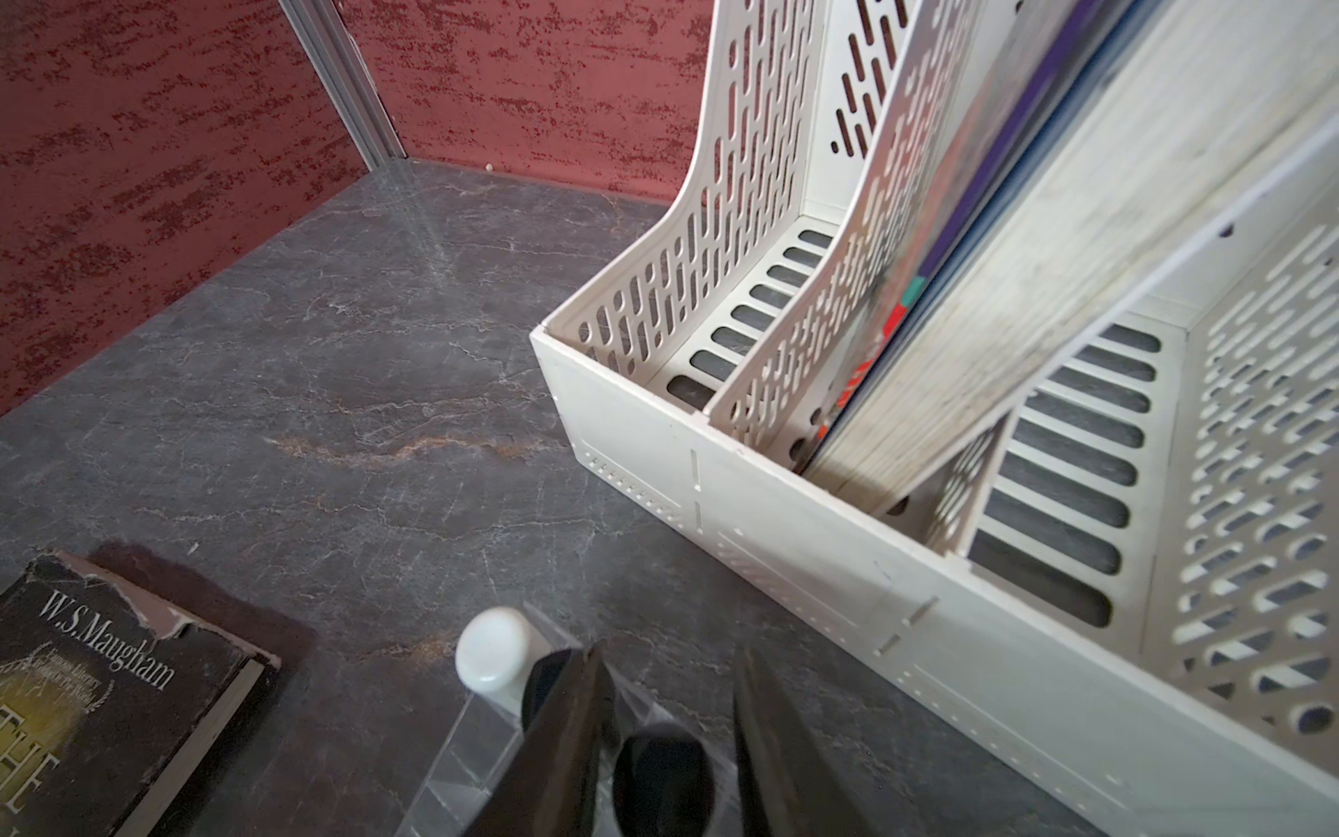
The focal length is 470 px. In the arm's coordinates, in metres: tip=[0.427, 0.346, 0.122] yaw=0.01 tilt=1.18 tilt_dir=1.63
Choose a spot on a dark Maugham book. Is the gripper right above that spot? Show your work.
Dark Maugham book: at (127, 681)
Going straight down, the gripper lands at: (696, 754)
Gap right in the image ~ -0.229 m
Gap up in the image ~ 0.021 m
Image right, in the arm's axes = (cos(yaw), sin(yaw)) = (cos(0.01), sin(0.01)) = (1.000, 0.010)
Image up, in the arm's axes = (-sin(yaw), cos(yaw)) = (-0.010, 1.000)
Move = gap right * image right + gap up * image up = -0.229 * (1.000, 0.010) + 0.021 * (-0.010, 1.000) = (-0.229, 0.019) m
Target = tip + move = (0.427, 0.346) + (-0.229, 0.019) = (0.198, 0.365) m
Length of the move = sqrt((-0.229)**2 + 0.019**2) = 0.230 m
Lined up (within 0.02 m)? 0.230 >= 0.02, so no
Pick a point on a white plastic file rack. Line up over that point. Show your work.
White plastic file rack: at (1099, 707)
Going straight down, the gripper lands at: (696, 754)
Gap right in the image ~ 0.102 m
Gap up in the image ~ 0.001 m
Image right, in the arm's axes = (cos(yaw), sin(yaw)) = (cos(0.01), sin(0.01)) = (1.000, 0.010)
Image up, in the arm's axes = (-sin(yaw), cos(yaw)) = (-0.010, 1.000)
Move = gap right * image right + gap up * image up = 0.102 * (1.000, 0.010) + 0.001 * (-0.010, 1.000) = (0.102, 0.002) m
Target = tip + move = (0.427, 0.346) + (0.102, 0.002) = (0.529, 0.348) m
Length of the move = sqrt(0.102**2 + 0.002**2) = 0.102 m
Lined up before moving (within 0.02 m)? 0.102 >= 0.02, so no
